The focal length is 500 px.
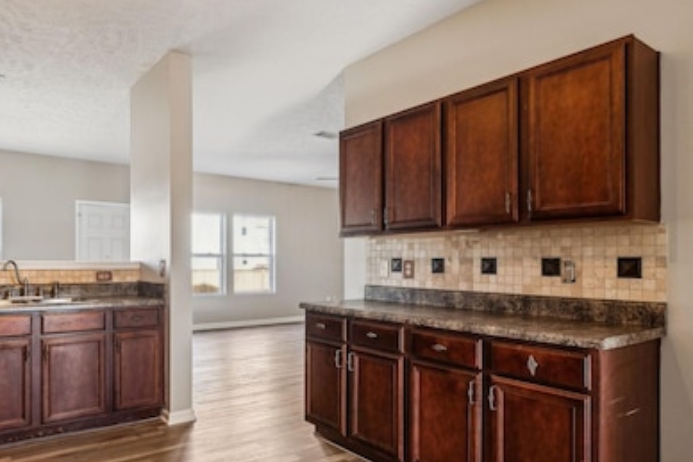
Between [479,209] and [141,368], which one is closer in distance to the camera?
[479,209]

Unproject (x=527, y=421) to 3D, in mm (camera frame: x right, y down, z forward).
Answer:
(750, 811, 2155)

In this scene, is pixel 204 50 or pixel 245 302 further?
pixel 245 302

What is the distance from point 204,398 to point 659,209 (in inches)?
140

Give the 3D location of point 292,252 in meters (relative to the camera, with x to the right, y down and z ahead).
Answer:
(-1.10, 0.43, 9.64)

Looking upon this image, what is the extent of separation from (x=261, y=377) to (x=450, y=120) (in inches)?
132

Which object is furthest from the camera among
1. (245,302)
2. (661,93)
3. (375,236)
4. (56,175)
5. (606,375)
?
(245,302)

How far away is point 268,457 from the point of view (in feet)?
9.75

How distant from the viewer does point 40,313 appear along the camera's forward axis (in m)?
3.12

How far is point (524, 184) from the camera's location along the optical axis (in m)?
2.56

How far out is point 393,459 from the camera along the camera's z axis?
2737 millimetres

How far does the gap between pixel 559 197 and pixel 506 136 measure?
42 centimetres

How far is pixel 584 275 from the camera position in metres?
2.63

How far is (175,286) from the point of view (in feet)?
12.2

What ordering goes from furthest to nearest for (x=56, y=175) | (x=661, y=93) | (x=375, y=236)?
1. (x=56, y=175)
2. (x=375, y=236)
3. (x=661, y=93)

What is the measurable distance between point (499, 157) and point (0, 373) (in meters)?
3.26

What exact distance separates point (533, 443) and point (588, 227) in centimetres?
110

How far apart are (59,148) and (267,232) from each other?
3831 mm

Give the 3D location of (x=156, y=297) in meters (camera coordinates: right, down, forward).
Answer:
(-1.52, 0.53, 3.80)

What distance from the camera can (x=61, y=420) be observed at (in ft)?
10.4

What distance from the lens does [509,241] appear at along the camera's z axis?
9.74 feet

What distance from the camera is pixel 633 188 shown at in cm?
224

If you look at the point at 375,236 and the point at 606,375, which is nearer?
the point at 606,375
